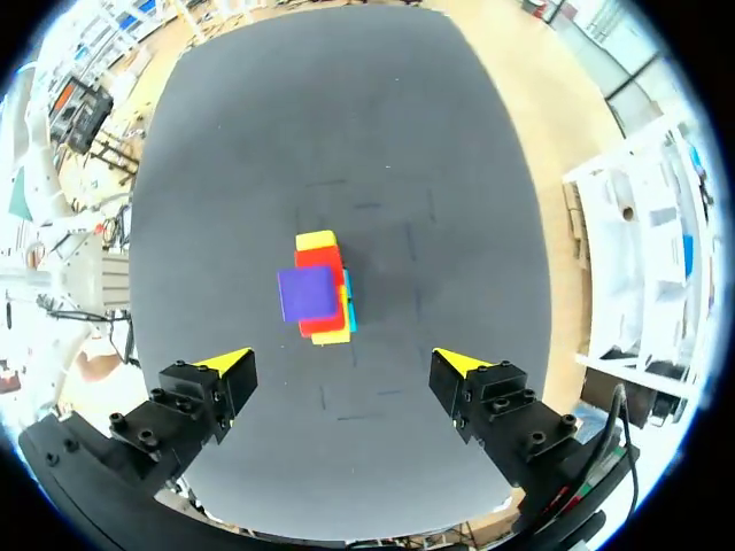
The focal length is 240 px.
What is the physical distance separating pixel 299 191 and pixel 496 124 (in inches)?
12.61

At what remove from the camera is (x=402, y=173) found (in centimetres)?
28.5

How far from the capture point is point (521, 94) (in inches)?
11.49

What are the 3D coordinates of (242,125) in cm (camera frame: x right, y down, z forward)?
(-16.8, -21.8, 29.9)

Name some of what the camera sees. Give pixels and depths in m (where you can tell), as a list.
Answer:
- purple cube (308, 294): 0.139 m
- yellow cubes (316, 242)

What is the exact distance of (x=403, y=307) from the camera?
10.94 inches

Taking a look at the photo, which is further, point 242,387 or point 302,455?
point 302,455

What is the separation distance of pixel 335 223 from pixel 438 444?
0.340 metres

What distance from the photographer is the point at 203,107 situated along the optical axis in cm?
30.6

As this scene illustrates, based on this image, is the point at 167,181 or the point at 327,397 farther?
the point at 167,181

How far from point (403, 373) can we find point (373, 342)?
0.056 metres

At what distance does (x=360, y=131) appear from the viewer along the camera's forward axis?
29.0cm

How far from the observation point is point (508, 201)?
0.277 meters

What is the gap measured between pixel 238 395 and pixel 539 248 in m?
0.376

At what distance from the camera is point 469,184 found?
0.281 m

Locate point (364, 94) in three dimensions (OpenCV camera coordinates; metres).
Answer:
(0.018, -0.256, 0.293)

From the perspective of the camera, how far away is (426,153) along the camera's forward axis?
285 millimetres

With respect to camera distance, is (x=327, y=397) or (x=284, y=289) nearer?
(x=284, y=289)
